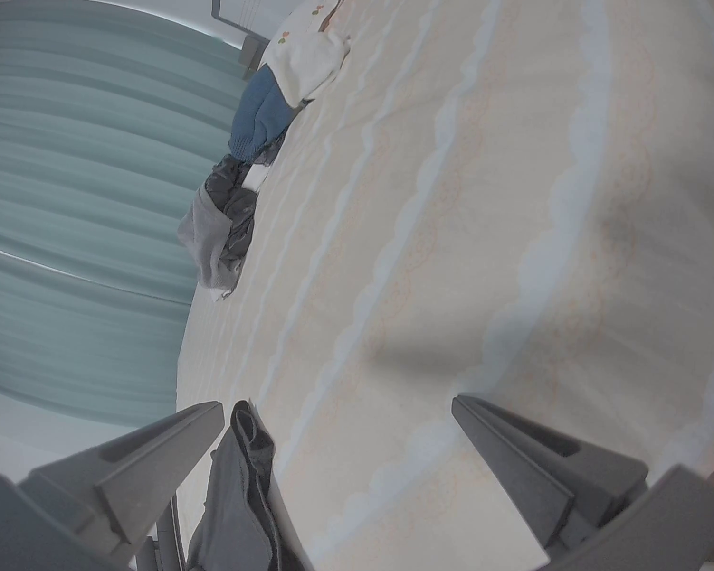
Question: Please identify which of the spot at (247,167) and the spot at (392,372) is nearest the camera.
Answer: the spot at (392,372)

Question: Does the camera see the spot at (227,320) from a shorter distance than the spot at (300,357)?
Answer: no

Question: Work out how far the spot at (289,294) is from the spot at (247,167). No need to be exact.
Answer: 37 centimeters

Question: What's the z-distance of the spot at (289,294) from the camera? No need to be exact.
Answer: 23 centimeters

